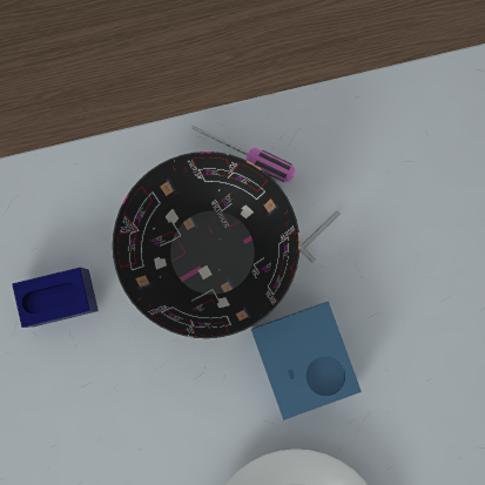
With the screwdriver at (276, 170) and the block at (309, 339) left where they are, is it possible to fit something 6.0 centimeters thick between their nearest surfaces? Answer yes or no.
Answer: Yes
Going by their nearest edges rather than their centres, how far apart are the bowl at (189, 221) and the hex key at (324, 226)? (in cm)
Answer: 3.0
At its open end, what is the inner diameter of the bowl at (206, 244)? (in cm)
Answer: 15.5
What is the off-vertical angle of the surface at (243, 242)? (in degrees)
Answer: 90
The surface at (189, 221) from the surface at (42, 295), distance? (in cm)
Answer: 15.1
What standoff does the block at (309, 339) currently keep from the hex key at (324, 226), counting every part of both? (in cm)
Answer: 3.9
